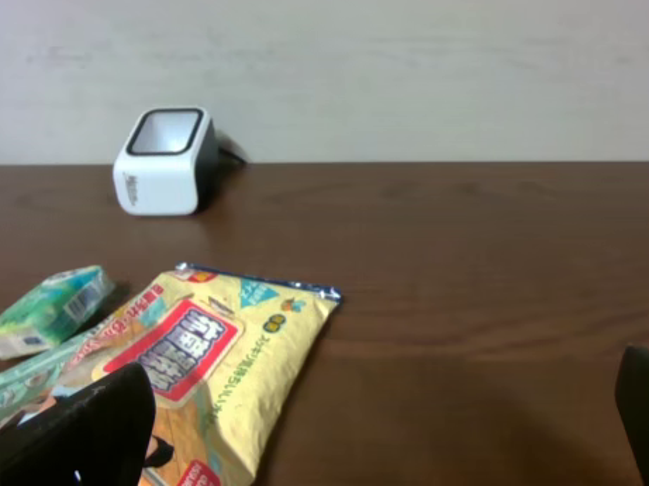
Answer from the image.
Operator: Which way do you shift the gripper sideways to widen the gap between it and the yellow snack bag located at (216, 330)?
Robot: Right.
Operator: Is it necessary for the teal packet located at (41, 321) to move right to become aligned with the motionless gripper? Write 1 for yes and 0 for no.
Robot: 1
